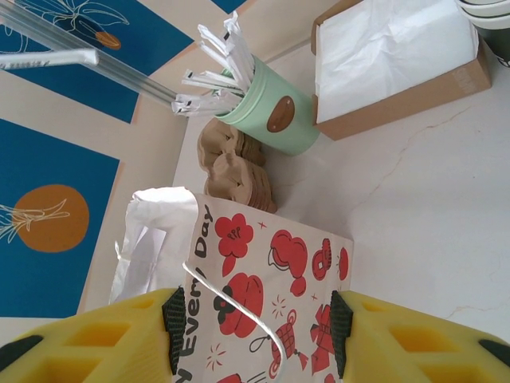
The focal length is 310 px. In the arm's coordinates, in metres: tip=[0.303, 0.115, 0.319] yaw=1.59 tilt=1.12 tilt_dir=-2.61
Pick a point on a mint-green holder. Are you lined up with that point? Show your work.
Mint-green holder: pixel (269, 88)
Where the gripper would land if lowered straight down: (492, 328)
Error right in the image: about -0.156 m
Error up in the image: about 0.309 m
Image right, in the arm's axes = (cos(yaw), sin(yaw)) = (cos(1.59), sin(1.59)) = (-0.019, 1.000)
Image up, in the arm's axes = (-sin(yaw), cos(yaw)) = (-1.000, -0.019)
Move = error right * image right + error up * image up = -0.156 * (-0.019, 1.000) + 0.309 * (-1.000, -0.019) = (-0.306, -0.162) m
Target = tip + move = (0.303, 0.115) + (-0.306, -0.162) = (-0.003, -0.047) m
Length of the move = sqrt((-0.306)^2 + (-0.162)^2) = 0.346 m
Lined up (within 0.02 m)? 0.346 >= 0.02, so no
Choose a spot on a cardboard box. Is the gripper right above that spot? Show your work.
Cardboard box: pixel (470, 79)
Where the gripper would land if lowered straight down: (492, 328)
Error right in the image: about 0.052 m (measured in the arm's xy plane; from this camera angle, the point appears left of the landing spot)
Error up in the image: about 0.247 m
Image right, in the arm's axes = (cos(yaw), sin(yaw)) = (cos(1.59), sin(1.59)) = (-0.019, 1.000)
Image up, in the arm's axes = (-sin(yaw), cos(yaw)) = (-1.000, -0.019)
Move = error right * image right + error up * image up = 0.052 * (-0.019, 1.000) + 0.247 * (-1.000, -0.019) = (-0.248, 0.047) m
Target = tip + move = (0.303, 0.115) + (-0.248, 0.047) = (0.055, 0.162) m
Length of the move = sqrt((-0.248)^2 + 0.047^2) = 0.252 m
Lined up (within 0.02 m)? 0.252 >= 0.02, so no
